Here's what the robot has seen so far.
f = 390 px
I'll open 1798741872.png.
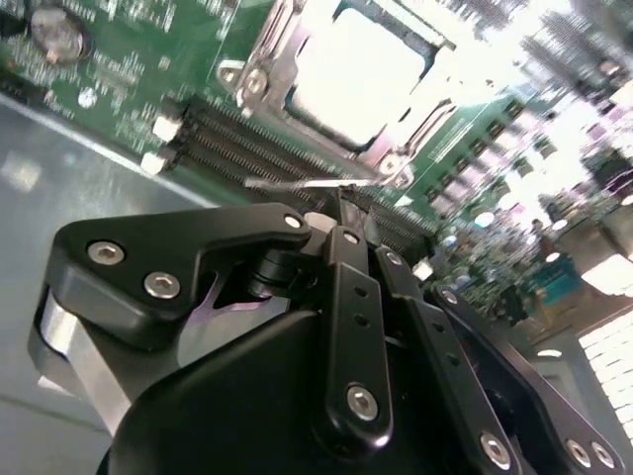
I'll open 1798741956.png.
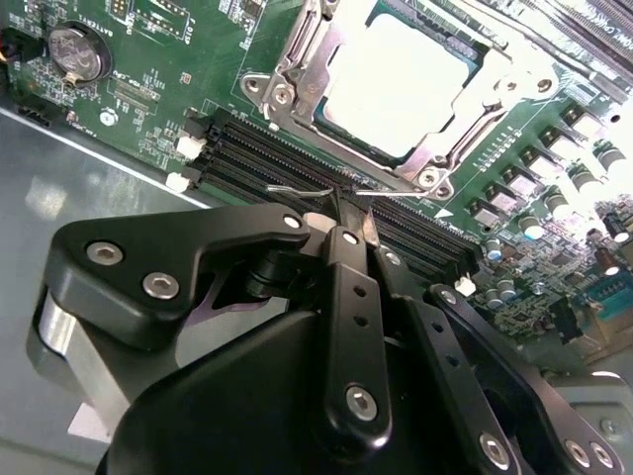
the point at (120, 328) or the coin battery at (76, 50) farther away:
coin battery at (76, 50)
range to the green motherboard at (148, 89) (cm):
16.3
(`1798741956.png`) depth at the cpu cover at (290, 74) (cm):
14.6
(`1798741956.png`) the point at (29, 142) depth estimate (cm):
16.8
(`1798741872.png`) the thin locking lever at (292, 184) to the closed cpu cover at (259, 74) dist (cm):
5.6
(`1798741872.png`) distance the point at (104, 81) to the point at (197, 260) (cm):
13.9
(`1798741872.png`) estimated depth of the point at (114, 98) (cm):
18.0
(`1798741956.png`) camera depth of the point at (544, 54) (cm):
13.3
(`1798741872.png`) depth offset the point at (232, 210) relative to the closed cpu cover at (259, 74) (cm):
-5.6
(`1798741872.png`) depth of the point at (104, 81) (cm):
17.5
